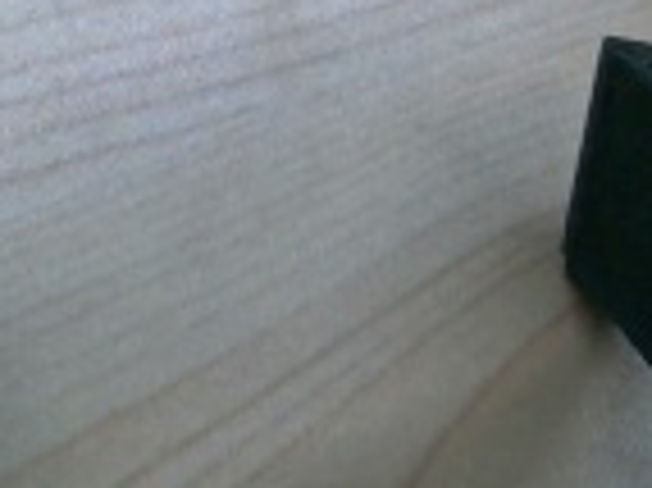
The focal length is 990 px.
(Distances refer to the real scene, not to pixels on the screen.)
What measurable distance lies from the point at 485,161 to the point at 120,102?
39mm

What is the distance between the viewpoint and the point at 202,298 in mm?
100

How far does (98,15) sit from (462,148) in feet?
0.14

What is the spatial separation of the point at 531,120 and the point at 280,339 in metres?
0.04

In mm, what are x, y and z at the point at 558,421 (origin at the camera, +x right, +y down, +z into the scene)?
(21, 17, 103)

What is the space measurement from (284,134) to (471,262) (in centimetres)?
2.3

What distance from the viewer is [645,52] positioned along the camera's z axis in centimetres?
9.0

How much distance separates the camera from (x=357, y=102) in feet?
0.36

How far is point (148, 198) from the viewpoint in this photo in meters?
0.10

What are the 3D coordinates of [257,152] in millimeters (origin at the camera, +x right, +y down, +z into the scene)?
(-7, -10, 106)

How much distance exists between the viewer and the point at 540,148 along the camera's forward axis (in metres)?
0.11

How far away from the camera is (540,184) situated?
111 millimetres

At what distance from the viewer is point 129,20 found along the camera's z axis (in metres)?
0.11

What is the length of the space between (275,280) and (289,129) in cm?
1.7

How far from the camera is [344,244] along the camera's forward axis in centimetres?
10.4

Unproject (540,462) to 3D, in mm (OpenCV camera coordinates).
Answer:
(19, 20, 101)

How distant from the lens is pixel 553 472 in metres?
0.10
